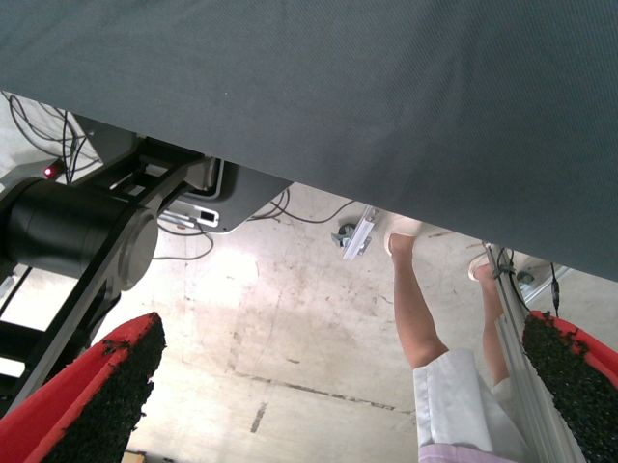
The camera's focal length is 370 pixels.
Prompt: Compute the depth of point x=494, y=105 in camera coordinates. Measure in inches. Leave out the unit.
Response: 7.0

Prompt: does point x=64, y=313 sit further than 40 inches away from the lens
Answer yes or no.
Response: No.

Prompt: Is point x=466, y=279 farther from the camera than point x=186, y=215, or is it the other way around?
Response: point x=466, y=279

